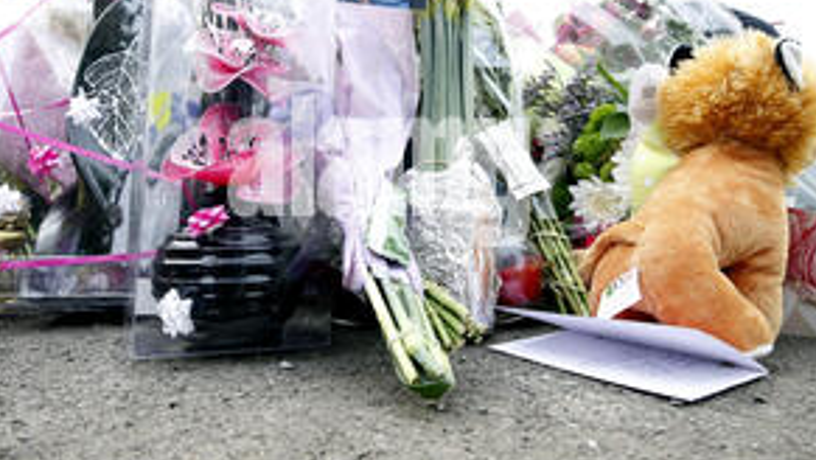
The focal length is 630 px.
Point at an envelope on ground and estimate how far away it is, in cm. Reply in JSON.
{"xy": [640, 354], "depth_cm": 47.4}
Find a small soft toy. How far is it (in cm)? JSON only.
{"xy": [719, 192], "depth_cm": 46.9}
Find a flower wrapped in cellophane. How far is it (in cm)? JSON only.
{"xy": [234, 99], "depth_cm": 48.7}
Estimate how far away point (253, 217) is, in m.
0.478
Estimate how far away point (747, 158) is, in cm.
48.4
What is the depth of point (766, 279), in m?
0.474
